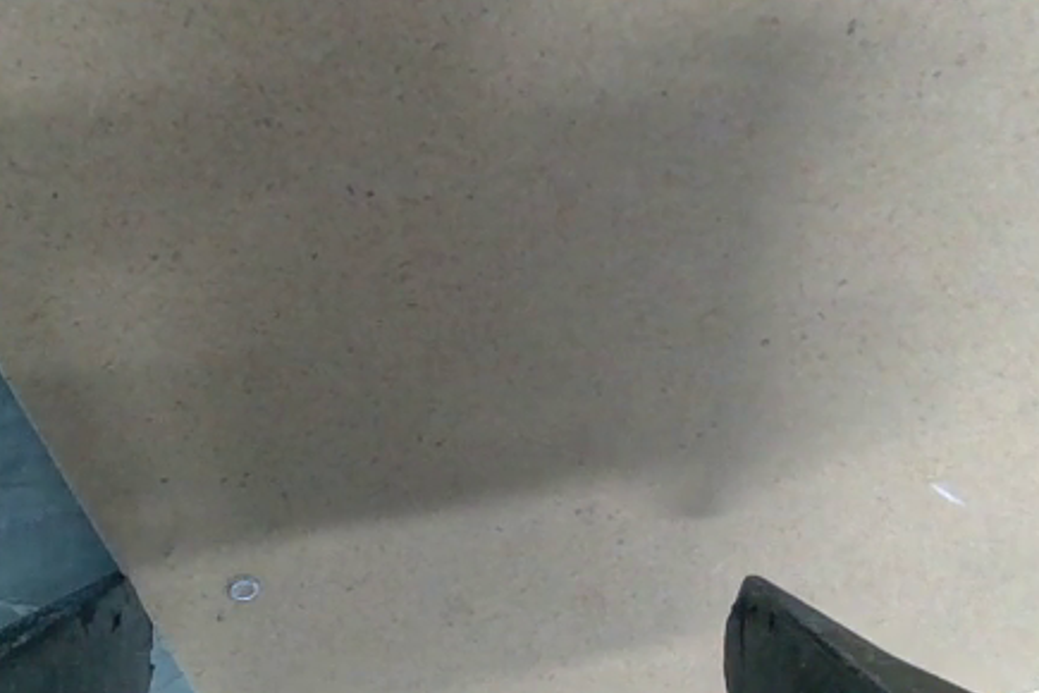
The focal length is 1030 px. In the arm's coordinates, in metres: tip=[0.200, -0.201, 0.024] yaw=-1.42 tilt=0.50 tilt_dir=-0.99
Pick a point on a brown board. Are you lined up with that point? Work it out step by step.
Brown board: pixel (574, 252)
Going straight down, the gripper lands at: (407, 545)
Gap right in the image ≈ 0.024 m
Gap up in the image ≈ 0.045 m
Image right, in the arm's axes = (cos(yaw), sin(yaw)) = (cos(-1.42), sin(-1.42)) = (0.150, -0.989)
Image up, in the arm's axes = (-sin(yaw), cos(yaw)) = (0.989, 0.150)
Move = gap right * image right + gap up * image up = 0.024 * (0.150, -0.989) + 0.045 * (0.989, 0.150) = (0.048, -0.017) m
Target = tip + move = (0.200, -0.201) + (0.048, -0.017) = (0.248, -0.218) m
Distance to move = sqrt(0.048^2 + (-0.017)^2) = 0.051 m
Lined up (within 0.02 m)? 0.051 >= 0.02, so no
